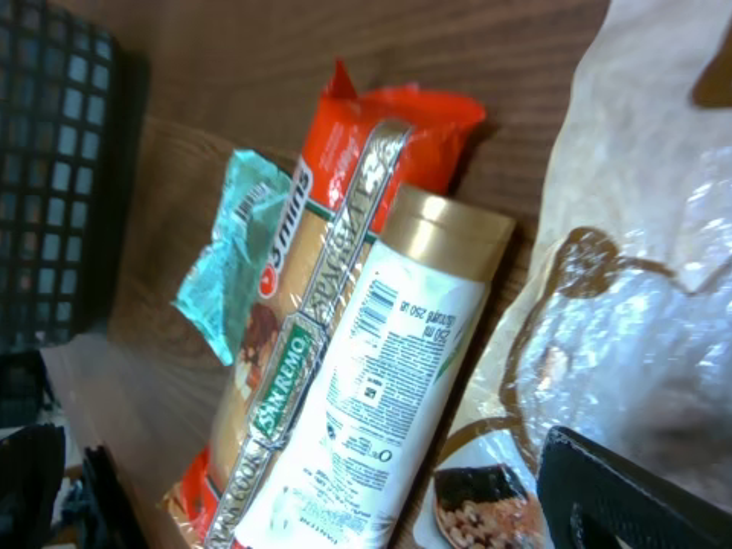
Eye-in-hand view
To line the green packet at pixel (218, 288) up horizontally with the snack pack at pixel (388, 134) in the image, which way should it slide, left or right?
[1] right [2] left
1
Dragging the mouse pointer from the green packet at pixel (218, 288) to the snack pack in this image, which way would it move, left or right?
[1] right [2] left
1
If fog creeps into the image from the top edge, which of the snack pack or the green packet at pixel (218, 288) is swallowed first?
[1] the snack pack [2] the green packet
1
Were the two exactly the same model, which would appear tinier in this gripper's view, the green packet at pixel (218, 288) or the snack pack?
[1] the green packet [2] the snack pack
1
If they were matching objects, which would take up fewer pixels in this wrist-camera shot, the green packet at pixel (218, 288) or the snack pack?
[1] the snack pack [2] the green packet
2
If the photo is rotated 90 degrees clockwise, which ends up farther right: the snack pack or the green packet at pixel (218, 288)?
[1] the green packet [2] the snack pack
2
